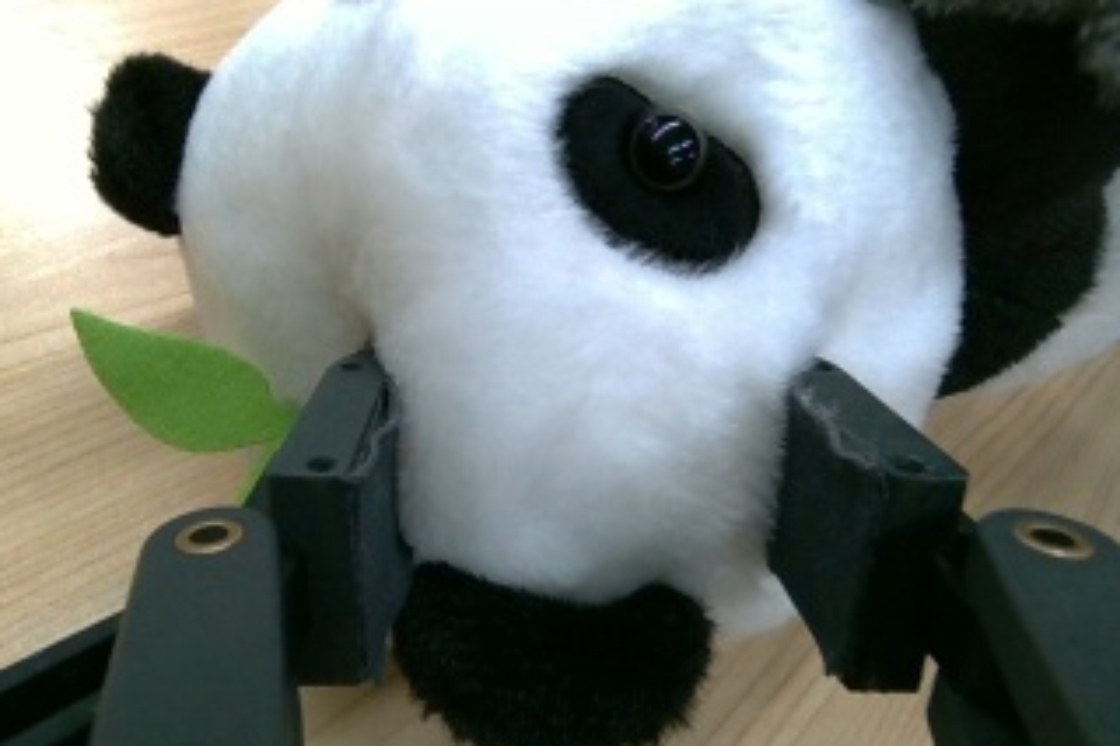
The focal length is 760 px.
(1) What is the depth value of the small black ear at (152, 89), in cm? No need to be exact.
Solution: I'd estimate 13 cm.
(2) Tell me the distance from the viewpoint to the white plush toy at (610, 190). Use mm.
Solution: 98 mm from the camera.
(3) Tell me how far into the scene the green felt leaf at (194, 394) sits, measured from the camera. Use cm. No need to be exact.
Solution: Somewhere near 15 cm.
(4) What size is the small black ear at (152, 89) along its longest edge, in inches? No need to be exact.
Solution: Best guess, 1 in.
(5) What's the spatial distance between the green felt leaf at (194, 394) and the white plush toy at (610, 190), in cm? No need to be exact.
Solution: They're about 9 cm apart.
